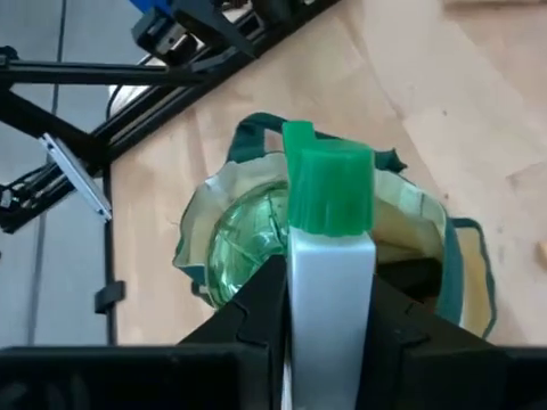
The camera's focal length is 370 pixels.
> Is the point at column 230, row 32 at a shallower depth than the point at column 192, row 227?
Nope.
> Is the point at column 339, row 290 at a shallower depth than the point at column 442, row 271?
Yep.
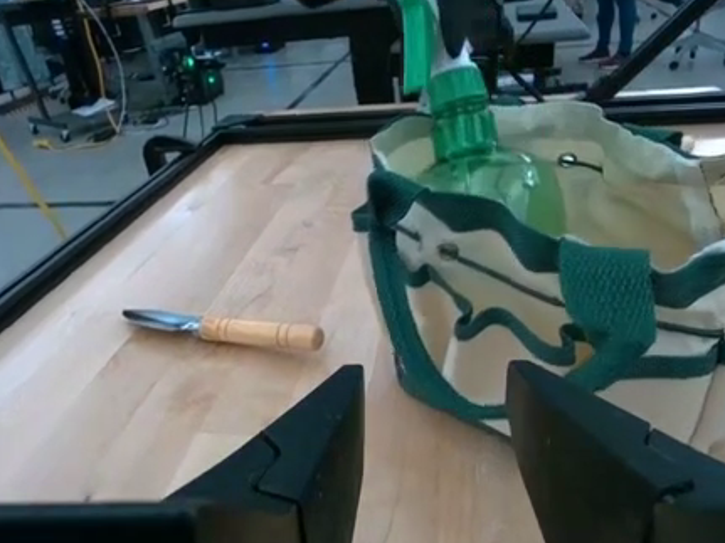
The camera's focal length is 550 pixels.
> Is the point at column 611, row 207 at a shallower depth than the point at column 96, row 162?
Yep.
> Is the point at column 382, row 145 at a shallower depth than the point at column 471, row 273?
Nope.
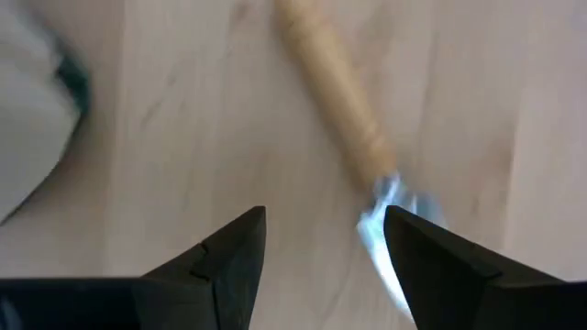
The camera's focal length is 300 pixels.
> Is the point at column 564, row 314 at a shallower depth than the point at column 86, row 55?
Yep.
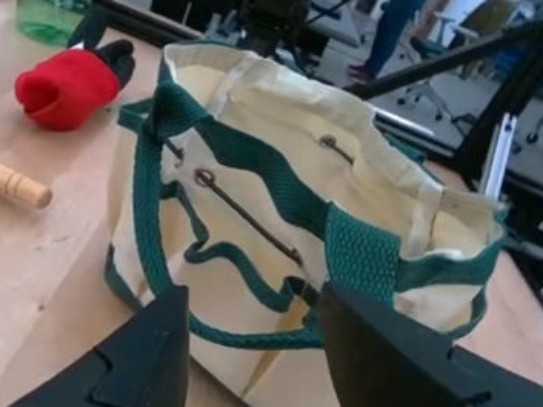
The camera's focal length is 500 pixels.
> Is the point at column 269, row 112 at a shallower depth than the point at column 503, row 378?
Nope.
